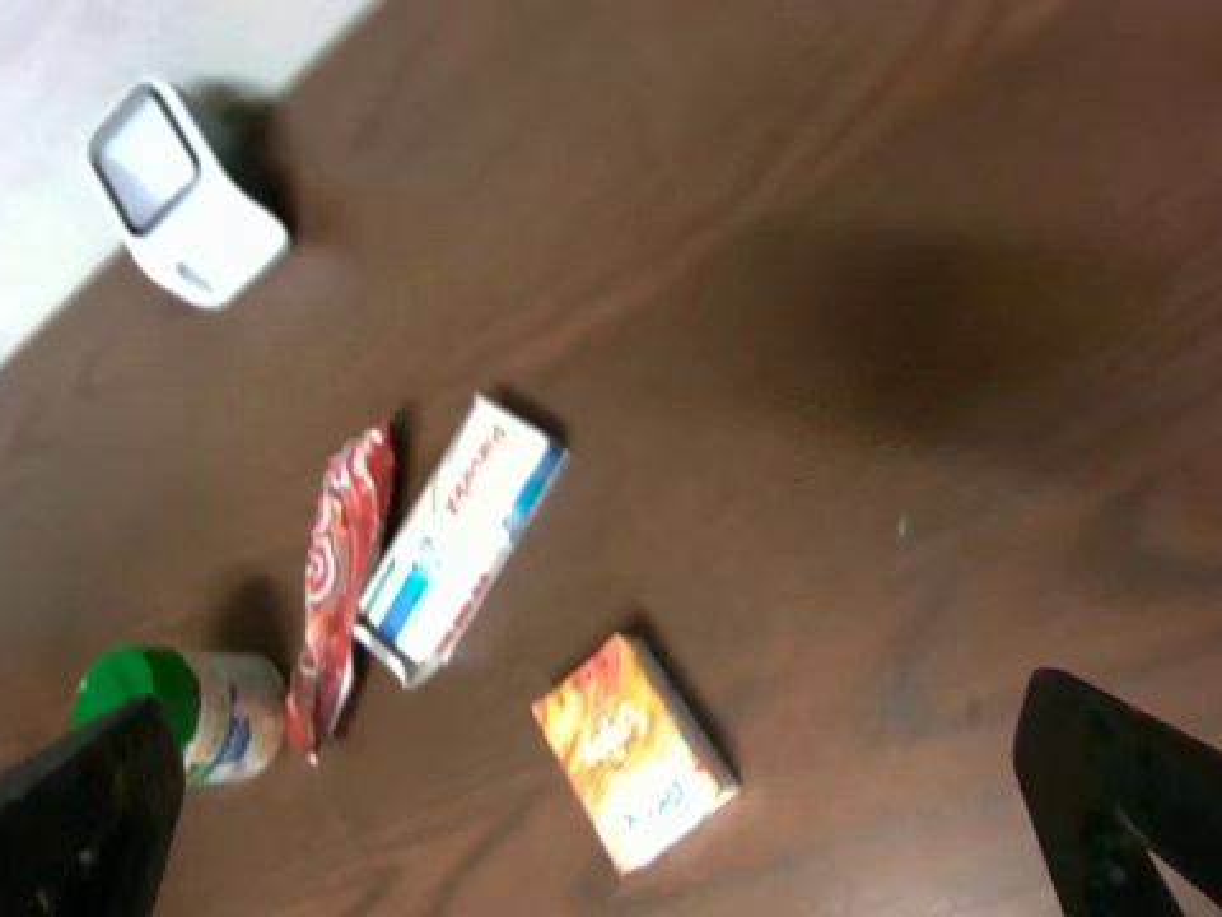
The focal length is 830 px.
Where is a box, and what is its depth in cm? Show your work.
Location: (474, 508)
Edges: (384, 660), (526, 421)
Span in the image = √((526 − 384)² + (660 − 421)²) = 278 px
True span ≈ 12.9 cm
Depth = focal length × true span ÷ span in the image = 830 × 12.9 ÷ 278 = 38.5 cm
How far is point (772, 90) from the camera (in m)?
0.39
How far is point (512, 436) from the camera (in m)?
0.38
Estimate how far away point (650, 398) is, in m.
0.38
